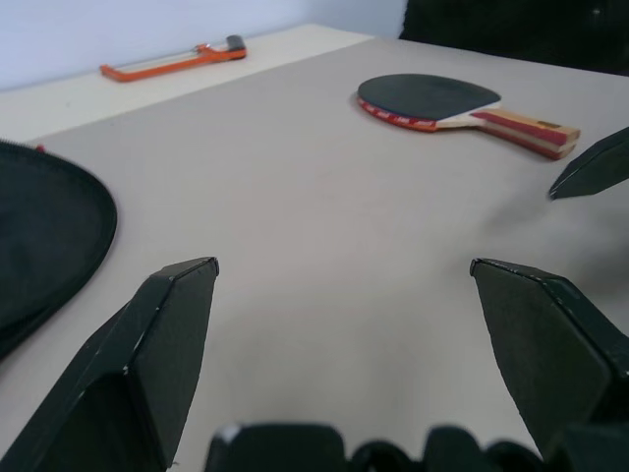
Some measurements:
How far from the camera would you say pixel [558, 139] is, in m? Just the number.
0.313

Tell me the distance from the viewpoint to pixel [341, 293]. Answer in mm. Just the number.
214

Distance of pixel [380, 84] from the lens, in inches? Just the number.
17.7

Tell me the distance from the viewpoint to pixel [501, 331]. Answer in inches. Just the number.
3.5

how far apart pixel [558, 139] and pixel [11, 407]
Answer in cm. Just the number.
39.6

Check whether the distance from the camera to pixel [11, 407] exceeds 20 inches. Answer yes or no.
no

